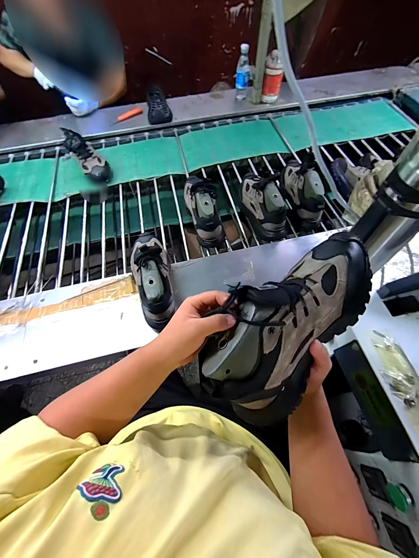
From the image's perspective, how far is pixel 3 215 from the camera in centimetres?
93.6

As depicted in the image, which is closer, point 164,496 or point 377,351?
point 164,496

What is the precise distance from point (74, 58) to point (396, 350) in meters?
1.743

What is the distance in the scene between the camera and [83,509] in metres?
0.196

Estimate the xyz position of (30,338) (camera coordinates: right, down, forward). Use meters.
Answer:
(-0.485, 0.162, 0.660)

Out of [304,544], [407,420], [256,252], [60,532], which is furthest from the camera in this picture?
[256,252]

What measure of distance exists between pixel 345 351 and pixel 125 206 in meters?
1.243

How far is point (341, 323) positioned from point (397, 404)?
214 millimetres

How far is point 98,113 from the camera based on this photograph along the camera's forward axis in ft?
4.063

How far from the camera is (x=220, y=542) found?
0.654 ft

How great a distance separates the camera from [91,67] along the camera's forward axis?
1221 mm

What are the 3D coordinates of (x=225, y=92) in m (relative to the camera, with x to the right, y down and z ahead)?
(0.082, -0.968, 1.264)

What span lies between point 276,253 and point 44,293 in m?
0.715

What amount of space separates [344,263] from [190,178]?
2.335 ft

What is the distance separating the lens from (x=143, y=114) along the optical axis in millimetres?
1184

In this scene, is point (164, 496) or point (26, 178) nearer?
point (164, 496)

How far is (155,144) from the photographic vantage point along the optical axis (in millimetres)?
1132

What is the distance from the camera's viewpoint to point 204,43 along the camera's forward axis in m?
1.973

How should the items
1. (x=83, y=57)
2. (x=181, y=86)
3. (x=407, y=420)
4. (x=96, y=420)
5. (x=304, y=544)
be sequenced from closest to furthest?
(x=304, y=544) → (x=96, y=420) → (x=407, y=420) → (x=83, y=57) → (x=181, y=86)

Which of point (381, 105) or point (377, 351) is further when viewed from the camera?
point (381, 105)

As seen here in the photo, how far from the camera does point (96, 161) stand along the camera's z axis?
3.214ft

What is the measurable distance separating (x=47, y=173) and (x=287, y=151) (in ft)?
3.451

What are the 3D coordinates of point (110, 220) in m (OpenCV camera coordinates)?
(-0.522, -0.310, 1.284)
